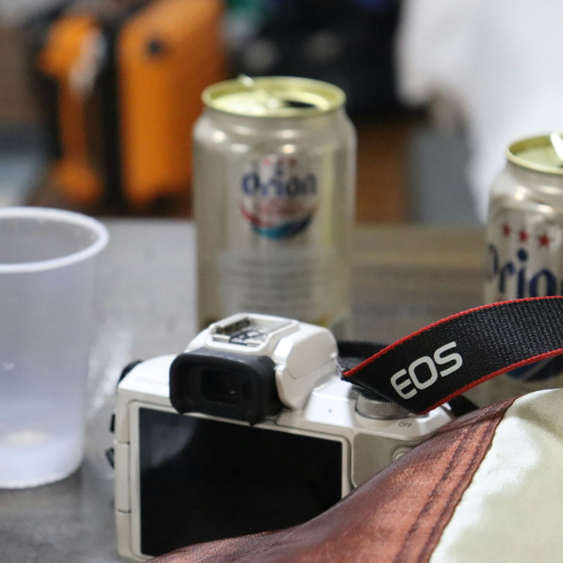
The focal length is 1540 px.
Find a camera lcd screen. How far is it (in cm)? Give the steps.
Pixel: (227, 479)
Opposite edges: (139, 483), (340, 474)
Span in pixels = sqrt((340 - 139)^2 + (483 - 474)^2) = 201 px
True span ≈ 6.7 cm
Depth = focal length * true span / span in pixels = 1540 * 6.7 / 201 = 51.3 cm
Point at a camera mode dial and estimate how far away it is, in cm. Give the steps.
Pixel: (379, 407)
Opposite edges: (357, 401), (409, 415)
Span in pixels = sqrt((409 - 357)^2 + (415 - 401)^2) = 54 px
True span ≈ 1.8 cm
Depth = focal length * true span / span in pixels = 1540 * 1.8 / 54 = 51.3 cm
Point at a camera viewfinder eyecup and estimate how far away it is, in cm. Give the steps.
Pixel: (224, 385)
Opposite edges: (169, 376), (277, 393)
Span in pixels = sqrt((277 - 169)^2 + (393 - 376)^2) = 109 px
True span ≈ 3.5 cm
Depth = focal length * true span / span in pixels = 1540 * 3.5 / 109 = 49.4 cm
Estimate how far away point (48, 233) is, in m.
0.580
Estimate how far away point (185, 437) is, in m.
0.513
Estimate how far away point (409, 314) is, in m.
0.705
